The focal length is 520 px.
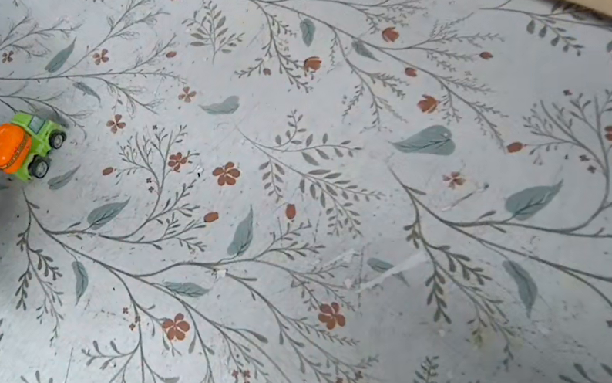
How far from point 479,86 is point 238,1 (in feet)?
0.574

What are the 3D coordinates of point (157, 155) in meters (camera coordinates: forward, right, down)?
(0.341, -0.103, -0.023)

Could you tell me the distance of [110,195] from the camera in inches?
13.01

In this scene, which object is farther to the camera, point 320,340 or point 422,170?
point 422,170

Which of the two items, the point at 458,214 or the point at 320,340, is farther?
the point at 458,214

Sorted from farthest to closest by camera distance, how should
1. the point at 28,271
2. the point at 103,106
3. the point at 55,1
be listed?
the point at 55,1 → the point at 103,106 → the point at 28,271

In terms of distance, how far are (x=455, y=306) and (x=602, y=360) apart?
2.53 inches

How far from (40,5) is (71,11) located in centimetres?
3.4

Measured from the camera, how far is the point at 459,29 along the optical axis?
36.7cm

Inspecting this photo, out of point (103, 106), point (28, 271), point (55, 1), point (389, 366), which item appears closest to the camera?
point (389, 366)

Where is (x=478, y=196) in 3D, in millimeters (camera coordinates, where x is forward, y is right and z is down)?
(320, 90, 3)

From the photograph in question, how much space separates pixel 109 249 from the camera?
0.315m

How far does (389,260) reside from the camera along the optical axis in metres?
0.307

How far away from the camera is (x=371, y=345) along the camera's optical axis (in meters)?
0.288

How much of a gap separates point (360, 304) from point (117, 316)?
141 mm

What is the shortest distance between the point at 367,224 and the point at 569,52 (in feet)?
0.513

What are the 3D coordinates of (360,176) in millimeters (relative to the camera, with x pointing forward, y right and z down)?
(328, 28, -9)

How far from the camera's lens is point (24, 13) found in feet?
1.326

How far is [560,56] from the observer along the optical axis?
1.159 feet

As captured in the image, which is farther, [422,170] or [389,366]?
[422,170]

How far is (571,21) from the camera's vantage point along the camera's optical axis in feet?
1.191

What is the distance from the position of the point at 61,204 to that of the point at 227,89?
0.138m

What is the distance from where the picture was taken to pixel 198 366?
0.285m
